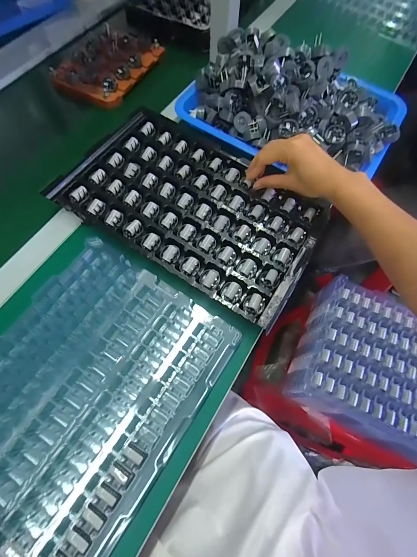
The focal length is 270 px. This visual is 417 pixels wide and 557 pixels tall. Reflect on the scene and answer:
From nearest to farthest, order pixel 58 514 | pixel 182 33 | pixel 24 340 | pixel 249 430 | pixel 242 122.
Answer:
pixel 58 514, pixel 24 340, pixel 242 122, pixel 249 430, pixel 182 33

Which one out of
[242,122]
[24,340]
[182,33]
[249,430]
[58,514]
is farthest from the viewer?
[182,33]

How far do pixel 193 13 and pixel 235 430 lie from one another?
0.840 m

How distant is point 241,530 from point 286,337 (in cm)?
72.4

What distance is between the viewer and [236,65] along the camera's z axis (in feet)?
1.342

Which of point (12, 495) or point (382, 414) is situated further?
point (382, 414)

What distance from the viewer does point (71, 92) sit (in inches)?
19.83

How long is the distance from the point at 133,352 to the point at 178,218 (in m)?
0.186

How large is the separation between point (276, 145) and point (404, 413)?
45.5 centimetres

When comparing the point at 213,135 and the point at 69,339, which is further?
the point at 213,135

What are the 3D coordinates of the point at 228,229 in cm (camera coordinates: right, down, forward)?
(2.7, -6.7, 37.3)

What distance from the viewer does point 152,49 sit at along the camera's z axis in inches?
21.26

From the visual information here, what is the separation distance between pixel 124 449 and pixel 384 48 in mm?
974

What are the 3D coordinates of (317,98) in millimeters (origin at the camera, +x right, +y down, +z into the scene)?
(157, -259, 389)

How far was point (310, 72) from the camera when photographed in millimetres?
395

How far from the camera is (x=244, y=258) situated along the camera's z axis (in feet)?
1.165

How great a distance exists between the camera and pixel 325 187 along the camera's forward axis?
1.049ft

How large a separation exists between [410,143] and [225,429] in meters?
0.805

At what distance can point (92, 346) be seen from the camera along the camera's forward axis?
1.034ft

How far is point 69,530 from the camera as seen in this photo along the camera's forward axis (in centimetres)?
25.0

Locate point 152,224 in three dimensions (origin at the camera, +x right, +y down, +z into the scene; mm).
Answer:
(-76, -72, 363)

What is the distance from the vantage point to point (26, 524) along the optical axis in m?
0.251

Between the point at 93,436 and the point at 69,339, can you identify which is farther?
the point at 69,339
